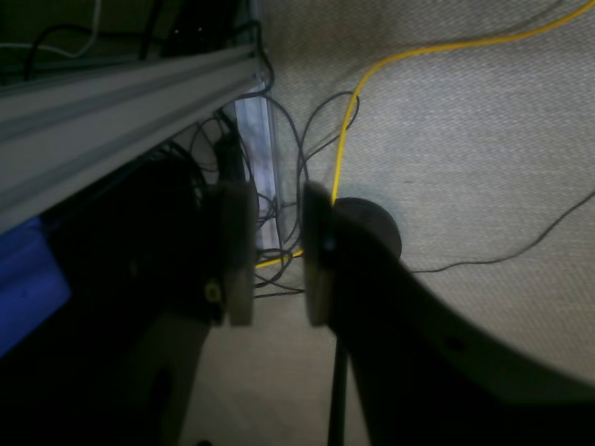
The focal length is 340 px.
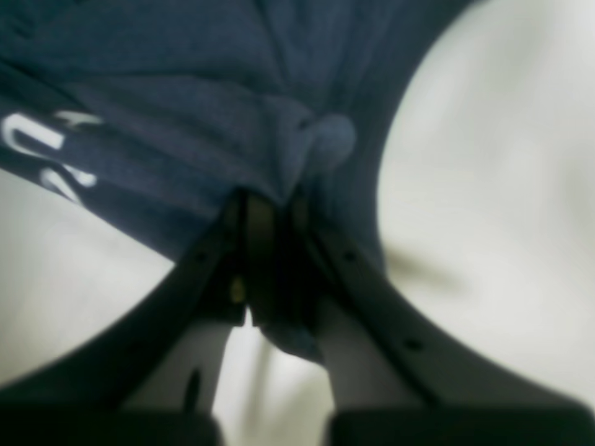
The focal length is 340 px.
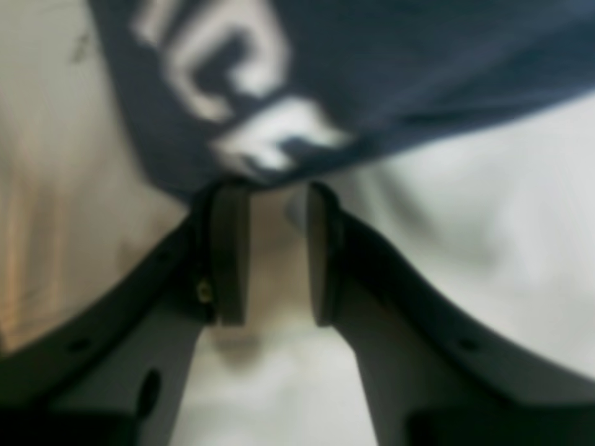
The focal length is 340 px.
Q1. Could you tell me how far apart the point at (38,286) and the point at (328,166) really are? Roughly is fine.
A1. 16 cm

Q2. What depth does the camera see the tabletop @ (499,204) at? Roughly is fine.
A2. 13 cm

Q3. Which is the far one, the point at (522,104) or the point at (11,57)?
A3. the point at (11,57)

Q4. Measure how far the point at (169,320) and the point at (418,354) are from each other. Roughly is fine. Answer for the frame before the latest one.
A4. 4 cm

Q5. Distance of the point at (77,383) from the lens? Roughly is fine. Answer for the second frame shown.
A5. 5 cm

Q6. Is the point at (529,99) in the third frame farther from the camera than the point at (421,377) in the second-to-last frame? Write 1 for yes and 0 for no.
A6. 1

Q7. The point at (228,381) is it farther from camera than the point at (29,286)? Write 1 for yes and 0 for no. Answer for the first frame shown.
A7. 1

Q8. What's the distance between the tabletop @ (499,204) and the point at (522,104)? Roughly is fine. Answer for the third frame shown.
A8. 4 cm

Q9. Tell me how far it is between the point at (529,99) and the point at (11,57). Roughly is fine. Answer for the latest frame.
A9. 24 cm

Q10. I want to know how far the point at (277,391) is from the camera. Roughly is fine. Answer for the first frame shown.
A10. 109 cm

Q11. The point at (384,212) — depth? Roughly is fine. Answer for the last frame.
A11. 14 cm

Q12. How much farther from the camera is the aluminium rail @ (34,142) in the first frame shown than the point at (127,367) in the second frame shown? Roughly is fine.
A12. 12 cm

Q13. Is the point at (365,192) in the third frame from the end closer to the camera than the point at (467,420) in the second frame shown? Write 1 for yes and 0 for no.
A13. 0

